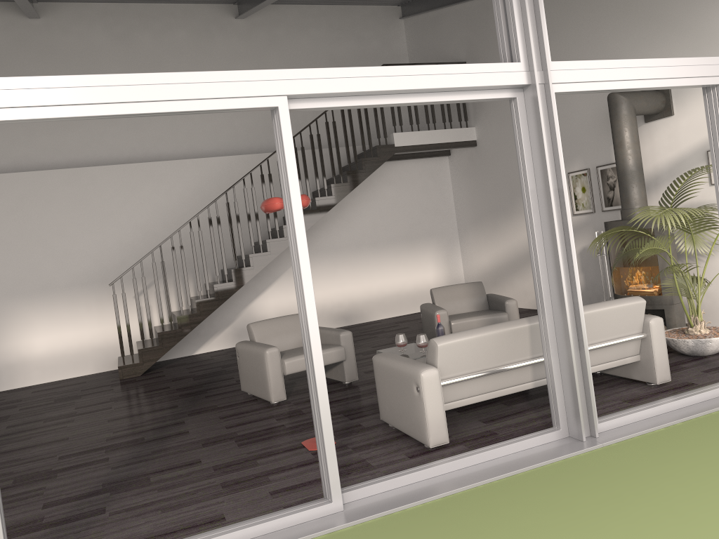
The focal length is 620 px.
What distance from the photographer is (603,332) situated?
15.1ft

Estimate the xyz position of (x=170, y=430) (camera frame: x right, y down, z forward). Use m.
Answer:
(-1.63, 1.60, 5.39)

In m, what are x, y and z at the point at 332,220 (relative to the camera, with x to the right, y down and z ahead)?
(-0.45, -0.43, 10.43)

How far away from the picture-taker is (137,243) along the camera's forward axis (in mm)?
9310

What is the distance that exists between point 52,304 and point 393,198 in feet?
18.4

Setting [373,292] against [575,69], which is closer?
[575,69]

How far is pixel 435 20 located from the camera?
11.0 meters

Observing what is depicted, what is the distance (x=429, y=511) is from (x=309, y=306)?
3.98 feet

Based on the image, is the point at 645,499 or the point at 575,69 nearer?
the point at 645,499

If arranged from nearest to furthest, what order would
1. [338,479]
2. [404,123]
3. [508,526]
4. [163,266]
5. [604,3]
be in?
[508,526] → [338,479] → [604,3] → [163,266] → [404,123]

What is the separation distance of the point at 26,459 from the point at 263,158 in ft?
19.7

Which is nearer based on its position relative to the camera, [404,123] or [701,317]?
[701,317]

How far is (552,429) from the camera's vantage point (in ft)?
12.8

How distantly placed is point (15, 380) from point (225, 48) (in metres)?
6.28

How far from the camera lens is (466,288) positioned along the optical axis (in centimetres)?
749

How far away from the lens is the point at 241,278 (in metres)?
8.86

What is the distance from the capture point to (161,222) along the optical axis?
9450mm

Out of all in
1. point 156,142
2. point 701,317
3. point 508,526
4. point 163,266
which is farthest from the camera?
point 156,142

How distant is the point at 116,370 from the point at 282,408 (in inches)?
174

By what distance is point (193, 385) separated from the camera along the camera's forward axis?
7.19m

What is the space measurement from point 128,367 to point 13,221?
2694mm

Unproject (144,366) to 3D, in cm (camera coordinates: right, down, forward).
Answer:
(-289, 163, 835)

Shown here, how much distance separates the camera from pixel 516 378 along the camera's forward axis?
438 centimetres
